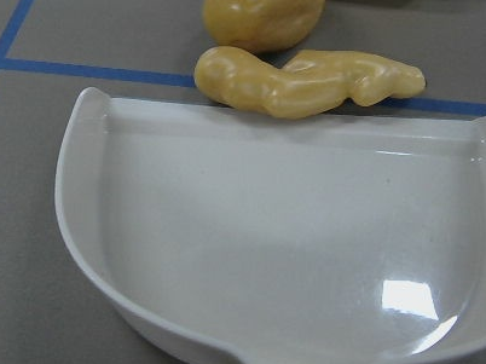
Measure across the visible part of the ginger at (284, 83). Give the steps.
Physical span ~ 13.4 cm
Edges: (194, 80), (423, 89)
Span in pixels = sqrt((423 - 194)**2 + (89 - 80)**2) = 229 px
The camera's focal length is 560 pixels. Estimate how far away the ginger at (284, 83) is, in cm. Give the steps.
Distance = focal length * physical span / span in pixels = 560 * 13.4 / 229 = 32.8 cm
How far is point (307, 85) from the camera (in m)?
0.32
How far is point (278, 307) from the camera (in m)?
0.26
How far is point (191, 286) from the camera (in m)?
0.27
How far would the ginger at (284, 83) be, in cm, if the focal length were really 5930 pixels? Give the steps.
Distance = focal length * physical span / span in pixels = 5930 * 13.4 / 229 = 347.0 cm
